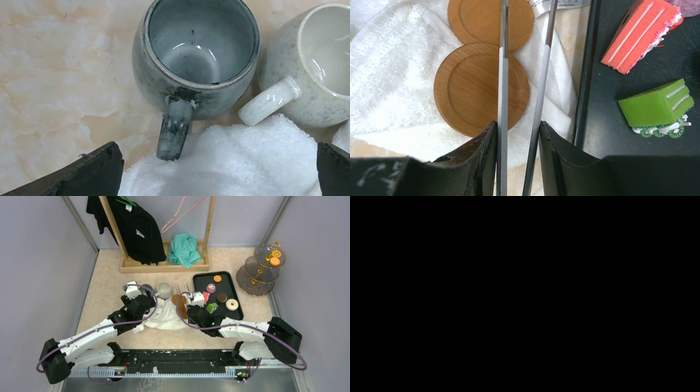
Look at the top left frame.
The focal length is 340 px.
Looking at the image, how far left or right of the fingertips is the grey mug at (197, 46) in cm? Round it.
2 cm left
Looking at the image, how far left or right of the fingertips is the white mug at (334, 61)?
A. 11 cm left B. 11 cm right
B.
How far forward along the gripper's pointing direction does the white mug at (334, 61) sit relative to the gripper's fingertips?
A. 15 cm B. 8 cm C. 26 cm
A.
